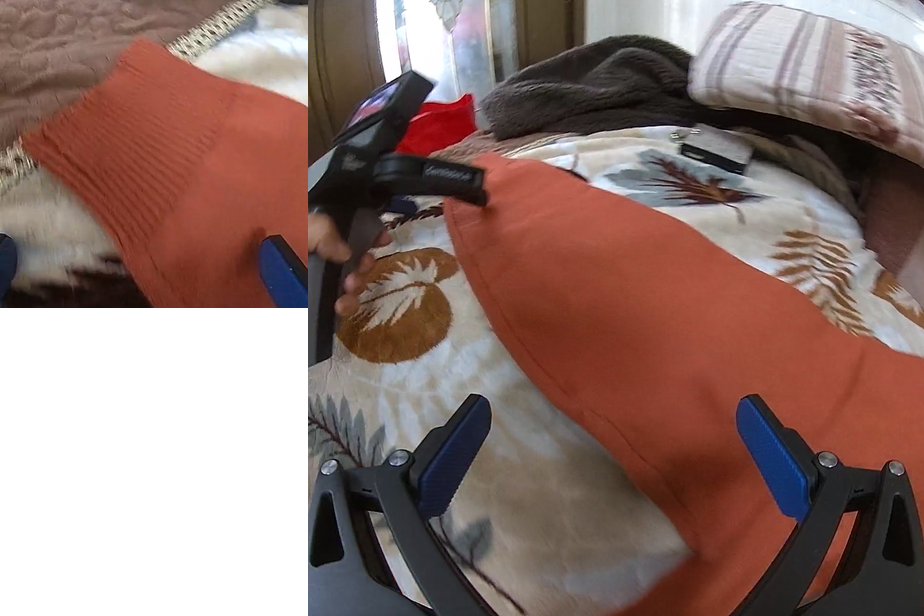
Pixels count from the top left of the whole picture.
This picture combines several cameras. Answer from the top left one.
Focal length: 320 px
measured distance the surface at column 206, row 275 to the ribbed cuff at column 128, row 122: 7 cm
measured distance the surface at column 203, row 270 to the surface at column 262, row 106: 8 cm
measured distance the surface at column 70, row 156 to the surface at column 279, row 62: 12 cm
measured distance the surface at column 293, row 107 to the surface at column 251, row 98: 2 cm
distance camera to the ribbed cuff at column 128, row 122: 13 cm
the surface at column 293, row 107 z-depth: 14 cm
the surface at column 251, row 98 depth estimate: 14 cm
